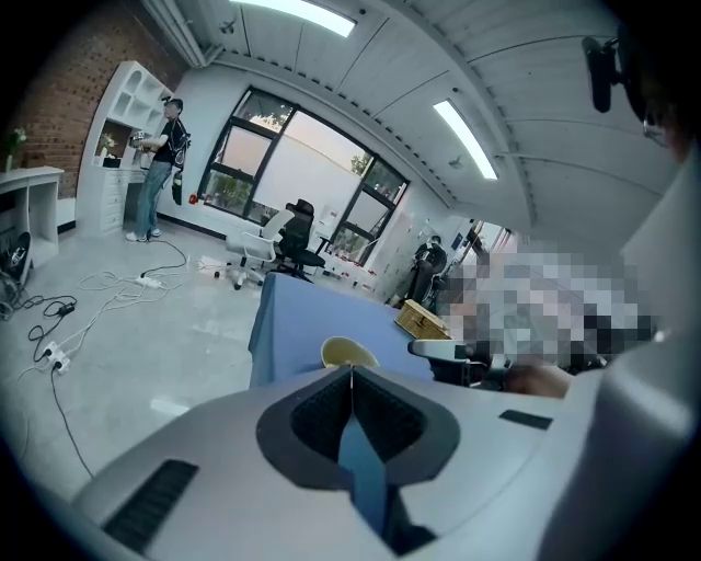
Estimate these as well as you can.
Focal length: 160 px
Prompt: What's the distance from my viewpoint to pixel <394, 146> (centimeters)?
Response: 241.4 cm

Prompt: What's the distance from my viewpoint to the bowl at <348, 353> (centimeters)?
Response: 31.6 cm

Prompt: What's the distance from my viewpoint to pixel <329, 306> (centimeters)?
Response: 52.7 cm

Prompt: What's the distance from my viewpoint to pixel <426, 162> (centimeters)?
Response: 262.3 cm

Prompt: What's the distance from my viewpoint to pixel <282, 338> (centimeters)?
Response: 30.8 cm

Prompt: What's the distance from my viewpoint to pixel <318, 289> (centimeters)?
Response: 59.9 cm

